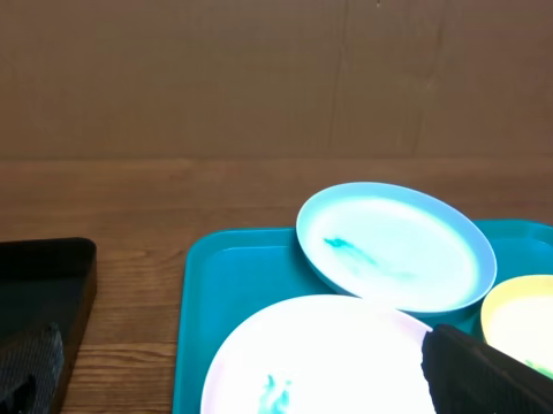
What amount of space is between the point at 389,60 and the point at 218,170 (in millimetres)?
305

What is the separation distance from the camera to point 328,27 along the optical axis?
53.9 centimetres

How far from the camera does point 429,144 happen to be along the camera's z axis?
0.647 metres

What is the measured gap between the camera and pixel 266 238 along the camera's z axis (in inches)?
15.87

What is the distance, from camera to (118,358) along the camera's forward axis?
0.274 m

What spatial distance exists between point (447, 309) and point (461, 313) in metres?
0.024

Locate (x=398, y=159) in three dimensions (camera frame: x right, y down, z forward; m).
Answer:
(0.196, -0.078, 0.629)

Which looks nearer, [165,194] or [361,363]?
[361,363]

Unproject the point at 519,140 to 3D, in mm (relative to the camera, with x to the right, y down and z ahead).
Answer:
(406, -112, 663)

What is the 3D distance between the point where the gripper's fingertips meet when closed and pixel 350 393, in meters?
0.200

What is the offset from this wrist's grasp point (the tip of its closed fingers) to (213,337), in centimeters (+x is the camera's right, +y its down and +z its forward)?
(-4.1, 7.0, 19.9)

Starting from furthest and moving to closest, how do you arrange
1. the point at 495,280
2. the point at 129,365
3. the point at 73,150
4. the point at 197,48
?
1. the point at 73,150
2. the point at 197,48
3. the point at 495,280
4. the point at 129,365

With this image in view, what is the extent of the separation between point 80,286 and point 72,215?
0.146 m

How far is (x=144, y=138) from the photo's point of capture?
0.584 metres

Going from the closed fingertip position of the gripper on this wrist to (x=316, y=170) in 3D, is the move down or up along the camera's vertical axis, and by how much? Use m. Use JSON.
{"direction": "up", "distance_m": 0.089}

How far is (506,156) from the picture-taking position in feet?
2.159

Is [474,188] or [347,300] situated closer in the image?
[347,300]

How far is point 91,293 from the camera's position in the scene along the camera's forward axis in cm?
31.4

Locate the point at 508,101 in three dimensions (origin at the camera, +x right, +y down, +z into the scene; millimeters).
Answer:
(368, -168, 626)

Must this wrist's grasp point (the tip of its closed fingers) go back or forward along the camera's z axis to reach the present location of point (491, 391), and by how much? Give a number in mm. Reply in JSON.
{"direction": "back", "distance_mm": 20}

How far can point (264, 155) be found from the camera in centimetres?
62.0

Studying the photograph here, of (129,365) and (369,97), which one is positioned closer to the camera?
(129,365)

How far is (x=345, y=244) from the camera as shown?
39.2 cm

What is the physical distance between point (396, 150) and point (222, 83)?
308mm

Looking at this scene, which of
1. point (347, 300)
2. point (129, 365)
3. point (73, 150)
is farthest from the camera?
point (73, 150)

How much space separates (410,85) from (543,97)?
0.721 ft

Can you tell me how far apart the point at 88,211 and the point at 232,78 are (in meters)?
0.281
